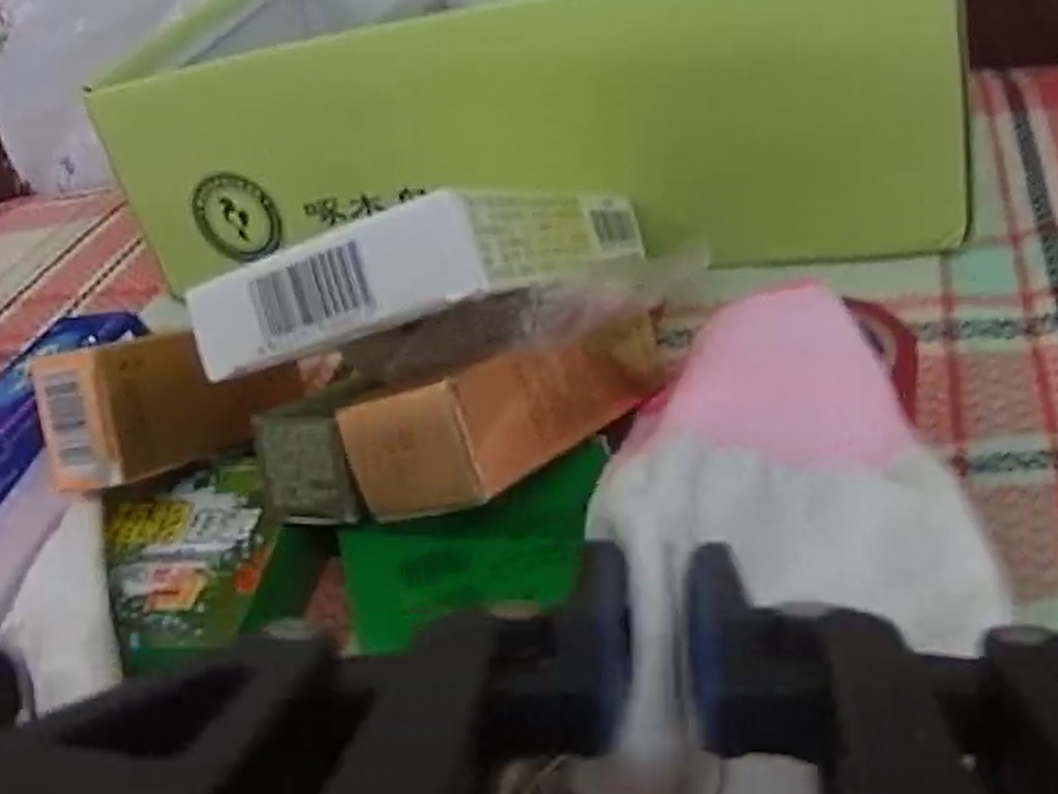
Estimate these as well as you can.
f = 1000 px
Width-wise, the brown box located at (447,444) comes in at 0.9 inches.
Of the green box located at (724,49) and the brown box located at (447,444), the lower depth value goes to the brown box.
